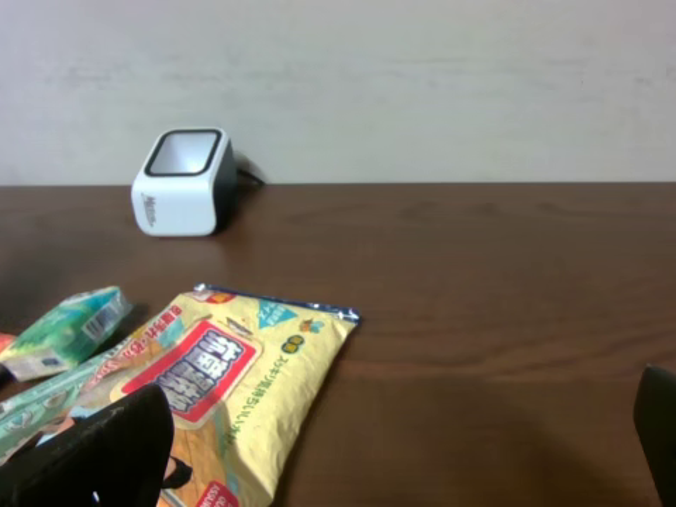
### If the camera pans steadily, which direction, left or right, keeps the teal packet near (55, 344) in view the longest?
left

### Would a small pan to the right move the yellow snack bag near (234, 351) closer to the edge of the picture?
yes

### If you guide a person facing the camera toward the yellow snack bag near (234, 351) by clock directions, with 12 straight ahead, is it closer to 3 o'clock or 9 o'clock?
3 o'clock

### To slide the teal packet near (55, 344) to the nearest side edge of the photo, which way should it move, right or left?
left

